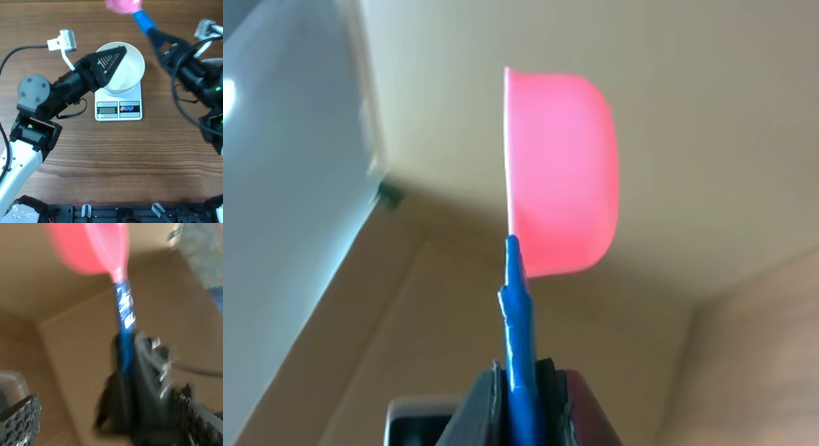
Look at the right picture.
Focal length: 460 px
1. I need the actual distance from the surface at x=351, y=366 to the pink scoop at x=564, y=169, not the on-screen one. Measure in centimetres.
approx. 89.7 cm
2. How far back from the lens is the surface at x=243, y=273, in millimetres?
approx. 2195 mm
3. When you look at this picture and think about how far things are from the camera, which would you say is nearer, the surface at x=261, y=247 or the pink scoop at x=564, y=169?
the pink scoop at x=564, y=169
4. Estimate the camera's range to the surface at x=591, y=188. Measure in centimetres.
approx. 12.9 cm
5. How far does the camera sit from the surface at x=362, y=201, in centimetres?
approx. 238.5 cm
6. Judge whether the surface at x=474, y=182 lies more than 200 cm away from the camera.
no
